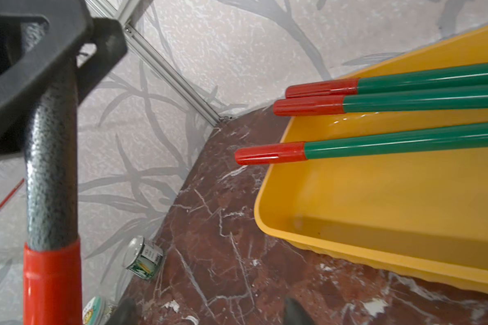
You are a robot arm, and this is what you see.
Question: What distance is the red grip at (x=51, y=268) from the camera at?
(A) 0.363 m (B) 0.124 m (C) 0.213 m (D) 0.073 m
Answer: (B)

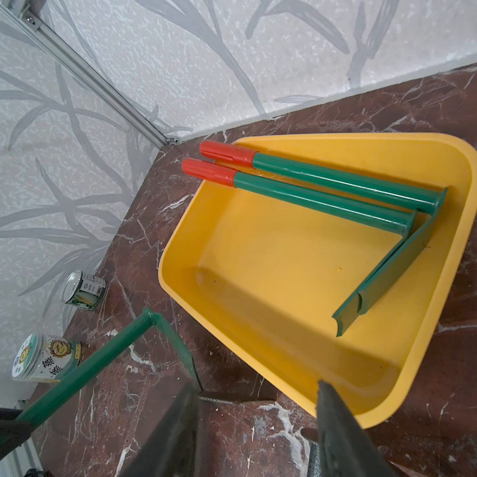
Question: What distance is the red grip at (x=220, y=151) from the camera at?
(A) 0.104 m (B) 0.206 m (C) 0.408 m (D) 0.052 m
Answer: (C)

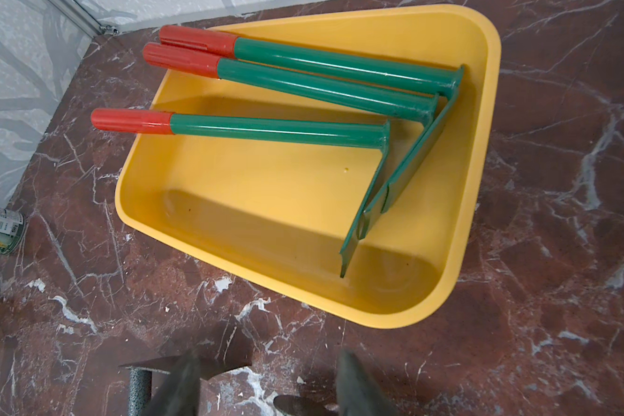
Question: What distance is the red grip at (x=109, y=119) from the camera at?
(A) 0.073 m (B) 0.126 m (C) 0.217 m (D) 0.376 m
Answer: (D)

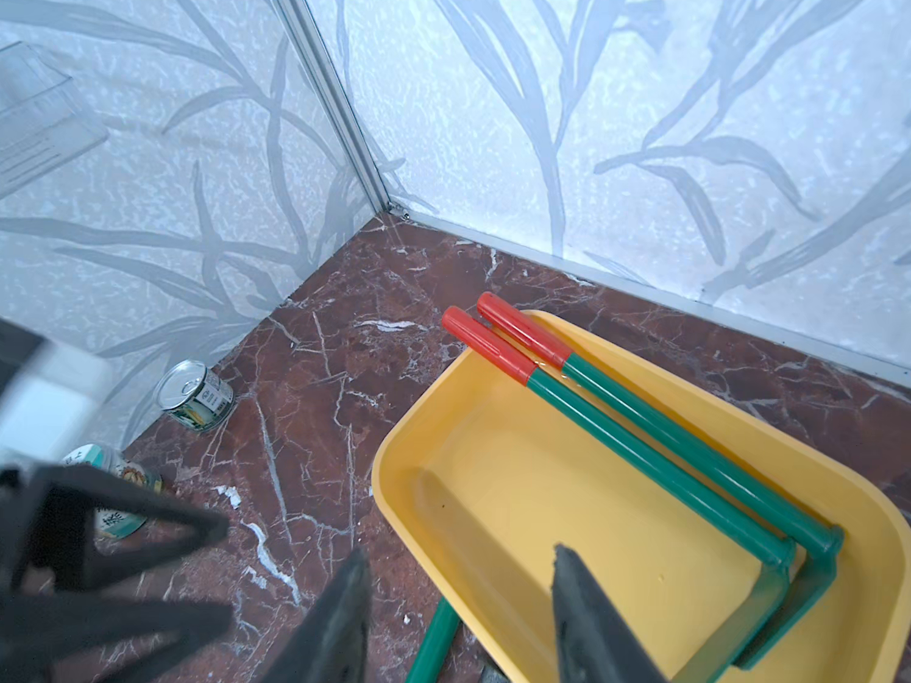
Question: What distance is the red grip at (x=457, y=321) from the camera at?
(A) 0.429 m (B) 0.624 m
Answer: (A)

